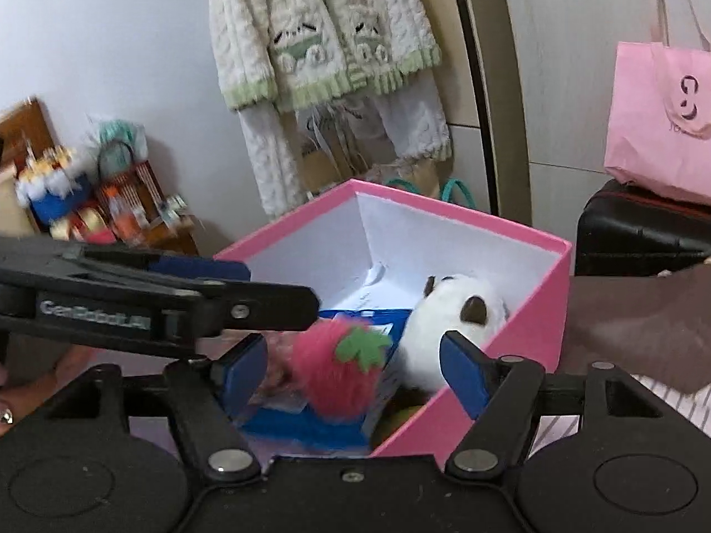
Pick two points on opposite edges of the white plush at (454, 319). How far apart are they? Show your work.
Physical size ≈ 8.2 cm
Opposite edges: (402, 375), (489, 283)
Size in pixels = √((489 − 402)² + (375 − 283)²) = 127 px
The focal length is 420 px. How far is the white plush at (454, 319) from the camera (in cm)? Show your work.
Depth = focal length × physical size / size in pixels = 420 × 8.2 / 127 = 27.1 cm
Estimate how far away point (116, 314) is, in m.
0.112
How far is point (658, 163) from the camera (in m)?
0.549
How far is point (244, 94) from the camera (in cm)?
82.8
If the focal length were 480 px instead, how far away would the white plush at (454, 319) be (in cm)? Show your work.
Depth = focal length × physical size / size in pixels = 480 × 8.2 / 127 = 31.0 cm
